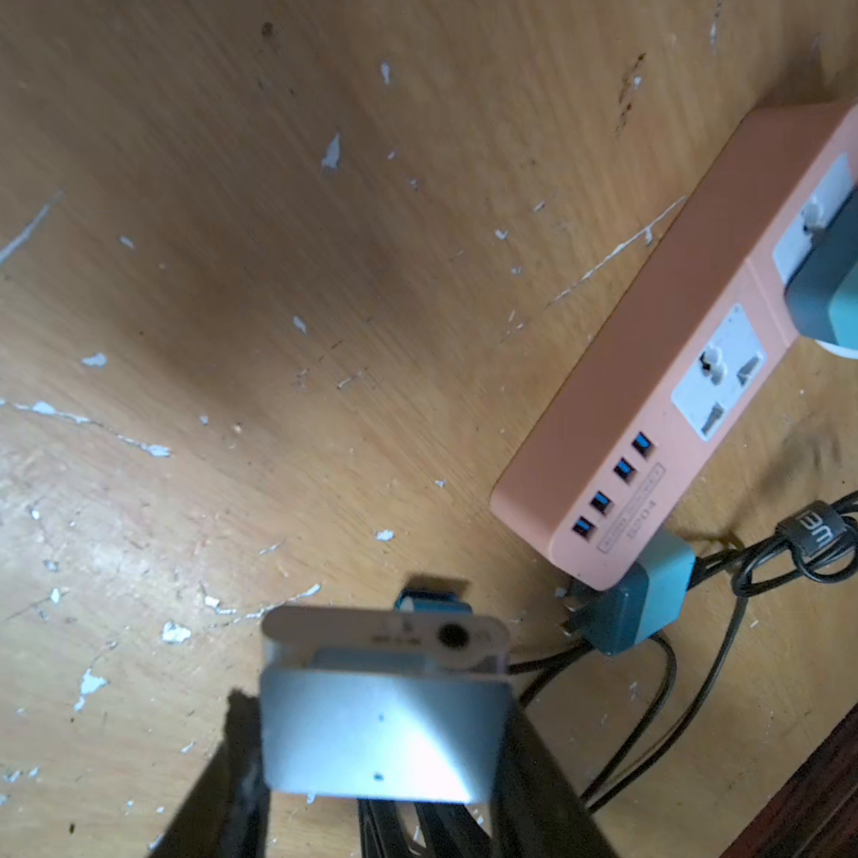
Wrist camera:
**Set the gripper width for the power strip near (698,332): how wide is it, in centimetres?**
5.6

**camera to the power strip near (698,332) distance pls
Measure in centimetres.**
15.2

